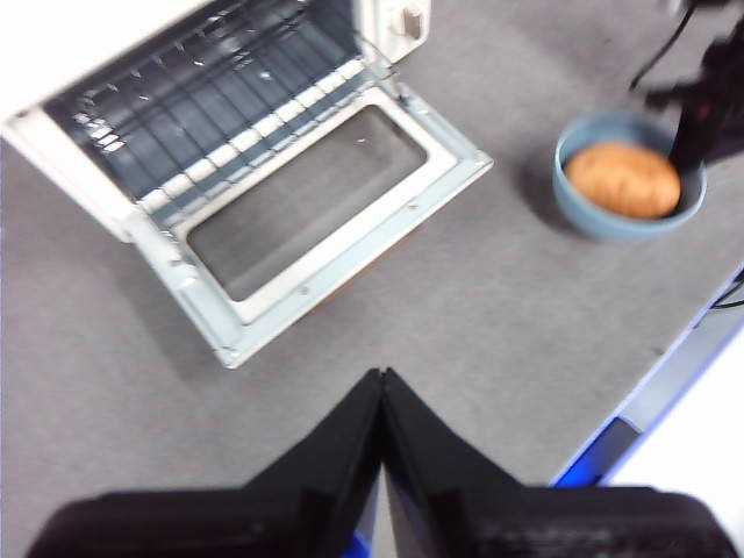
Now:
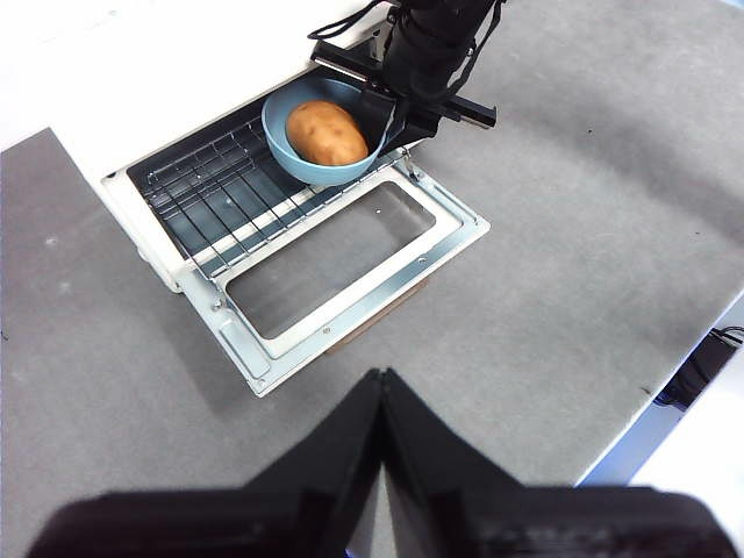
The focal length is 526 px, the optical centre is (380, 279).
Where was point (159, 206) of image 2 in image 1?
[98, 137]
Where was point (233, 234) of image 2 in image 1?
[186, 172]
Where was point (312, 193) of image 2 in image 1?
[280, 121]
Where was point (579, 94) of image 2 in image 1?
out of view
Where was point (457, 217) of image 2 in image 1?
[453, 152]
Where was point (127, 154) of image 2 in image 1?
[39, 88]
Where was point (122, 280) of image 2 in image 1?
[66, 225]
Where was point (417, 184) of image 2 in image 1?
[407, 109]
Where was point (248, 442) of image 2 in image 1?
[221, 412]
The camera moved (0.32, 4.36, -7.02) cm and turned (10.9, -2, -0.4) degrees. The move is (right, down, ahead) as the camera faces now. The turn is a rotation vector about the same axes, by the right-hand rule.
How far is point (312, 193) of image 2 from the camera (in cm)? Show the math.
Same point in image 1: (280, 121)
Lens distortion: small
With the camera's turn undone = (280, 121) rotated by (-10.9, 2, 0.4) degrees = (303, 225)
Shift in y = 225 - 193 = 32 px
Pixels from centre = 225 - 279 = -54 px
Depth = (focal length · move down - pixels from centre · move ahead) / shift = (526 · 4.36 - (-54) · (-7.02)) / 32 = (2293.36 - 379.08) / 32 = 1914.28 / 32 = 59.8 cm
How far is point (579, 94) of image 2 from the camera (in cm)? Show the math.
Same point in image 1: out of view, so can't triangulate
Estimated depth ≈ 71.7 cm
